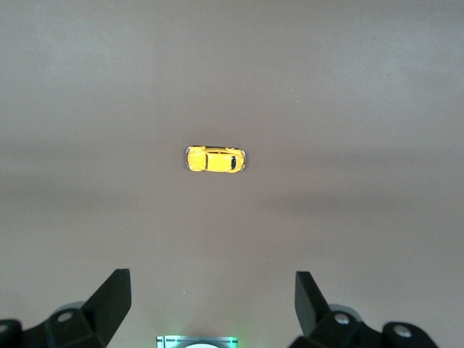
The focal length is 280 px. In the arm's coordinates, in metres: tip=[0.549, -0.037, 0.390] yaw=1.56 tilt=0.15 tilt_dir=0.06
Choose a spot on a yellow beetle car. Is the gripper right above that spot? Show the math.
Yellow beetle car: pixel (222, 159)
Going straight down, the gripper lands at: (223, 155)
Gap right in the image ≈ -0.002 m
Gap up in the image ≈ -0.007 m
Image right, in the arm's axes = (cos(yaw), sin(yaw)) = (cos(1.56), sin(1.56)) = (0.011, 1.000)
Image up, in the arm's axes = (-sin(yaw), cos(yaw)) = (-1.000, 0.011)
Move = gap right · image right + gap up · image up = -0.002 · (0.011, 1.000) + (-0.007) · (-1.000, 0.011) = (0.007, -0.002) m
New position = tip + move = (0.549, -0.037) + (0.007, -0.002) = (0.556, -0.039) m
Length of the move = √(0.007² + (-0.002)²) = 0.007 m
Lined up (within 0.02 m)? 0.007 < 0.02, so yes
